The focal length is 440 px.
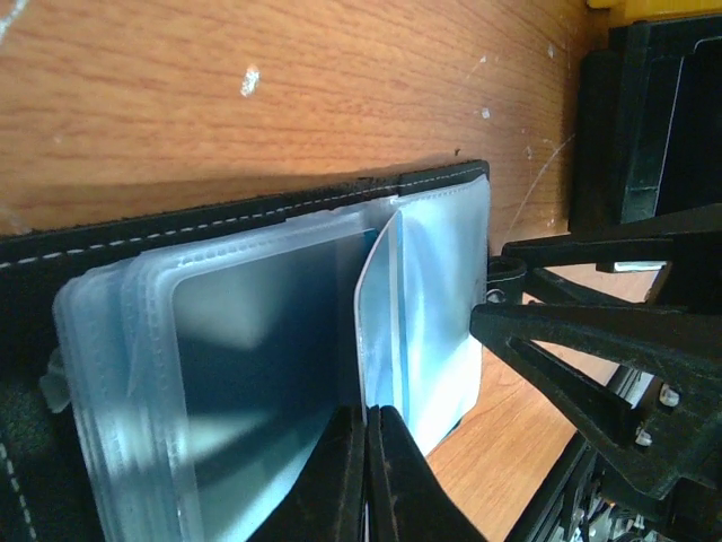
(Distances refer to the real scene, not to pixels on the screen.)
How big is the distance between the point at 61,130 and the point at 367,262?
0.07 meters

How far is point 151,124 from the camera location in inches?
2.90

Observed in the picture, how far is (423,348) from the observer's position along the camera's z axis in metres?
0.14

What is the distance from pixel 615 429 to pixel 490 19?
145 mm

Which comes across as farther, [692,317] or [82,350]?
[692,317]

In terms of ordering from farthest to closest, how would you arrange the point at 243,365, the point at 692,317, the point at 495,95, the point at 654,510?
the point at 654,510 > the point at 495,95 > the point at 692,317 > the point at 243,365

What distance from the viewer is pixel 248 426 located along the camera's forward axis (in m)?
0.09

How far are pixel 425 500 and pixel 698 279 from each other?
150mm

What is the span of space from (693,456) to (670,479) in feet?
0.04

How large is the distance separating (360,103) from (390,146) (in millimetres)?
17

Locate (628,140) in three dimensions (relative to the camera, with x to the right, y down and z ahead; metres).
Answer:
(0.130, -0.063, 0.210)

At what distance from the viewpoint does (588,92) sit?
230 millimetres

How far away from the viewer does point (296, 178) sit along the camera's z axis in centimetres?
9.9

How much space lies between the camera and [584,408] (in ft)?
0.49

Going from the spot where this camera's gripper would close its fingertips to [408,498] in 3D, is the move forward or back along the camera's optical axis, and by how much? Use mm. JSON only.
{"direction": "back", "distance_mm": 37}

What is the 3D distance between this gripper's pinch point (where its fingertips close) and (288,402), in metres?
0.02

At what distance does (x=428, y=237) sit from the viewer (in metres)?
0.13

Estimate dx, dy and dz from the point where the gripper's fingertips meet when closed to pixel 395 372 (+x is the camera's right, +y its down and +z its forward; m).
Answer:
(0.010, -0.006, 0.032)

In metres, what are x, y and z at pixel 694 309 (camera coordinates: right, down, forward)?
(0.124, 0.014, 0.160)

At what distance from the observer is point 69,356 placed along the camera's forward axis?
63mm

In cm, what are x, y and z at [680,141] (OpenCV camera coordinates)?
(16.0, -6.5, 21.6)

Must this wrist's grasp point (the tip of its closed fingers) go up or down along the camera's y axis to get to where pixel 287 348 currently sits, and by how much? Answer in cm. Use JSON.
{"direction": "up", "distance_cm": 1.9}

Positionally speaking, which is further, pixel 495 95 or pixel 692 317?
pixel 495 95

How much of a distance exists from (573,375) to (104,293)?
0.487 feet

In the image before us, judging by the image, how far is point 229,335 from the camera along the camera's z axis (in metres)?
0.08

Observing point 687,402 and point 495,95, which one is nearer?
point 687,402

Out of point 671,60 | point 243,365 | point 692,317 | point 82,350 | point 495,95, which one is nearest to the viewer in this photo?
point 82,350
